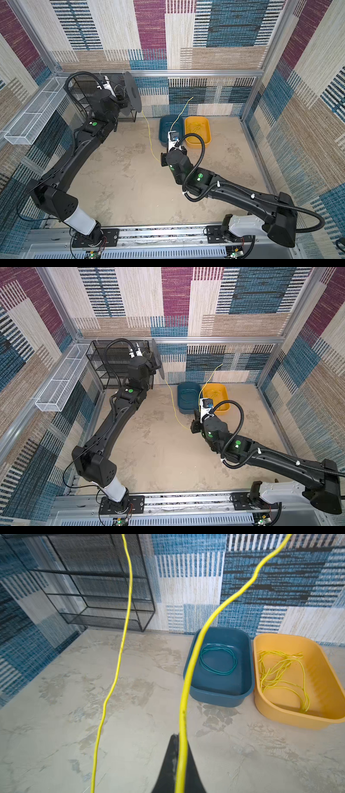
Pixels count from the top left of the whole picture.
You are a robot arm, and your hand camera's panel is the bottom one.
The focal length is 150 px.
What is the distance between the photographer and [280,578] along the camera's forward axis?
1.334 feet

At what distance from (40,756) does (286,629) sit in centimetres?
77.0

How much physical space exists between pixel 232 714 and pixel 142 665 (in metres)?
0.31

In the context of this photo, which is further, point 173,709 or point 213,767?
point 173,709

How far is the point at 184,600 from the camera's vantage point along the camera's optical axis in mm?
530

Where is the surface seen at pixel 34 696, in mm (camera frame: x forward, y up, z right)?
(467, -92, -421)

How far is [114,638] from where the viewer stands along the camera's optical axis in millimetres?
626

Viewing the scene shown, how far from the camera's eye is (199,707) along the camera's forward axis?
37.1 cm

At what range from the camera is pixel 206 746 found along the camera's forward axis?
312 millimetres

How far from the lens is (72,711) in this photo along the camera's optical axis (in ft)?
1.35

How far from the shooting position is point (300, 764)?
0.889 ft

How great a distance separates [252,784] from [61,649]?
80.3cm

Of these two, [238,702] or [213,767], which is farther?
[238,702]

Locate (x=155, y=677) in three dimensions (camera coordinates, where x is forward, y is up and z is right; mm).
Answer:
(456, -39, -52)

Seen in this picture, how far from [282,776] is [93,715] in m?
0.43

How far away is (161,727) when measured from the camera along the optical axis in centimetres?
35.1

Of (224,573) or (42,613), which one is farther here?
(42,613)
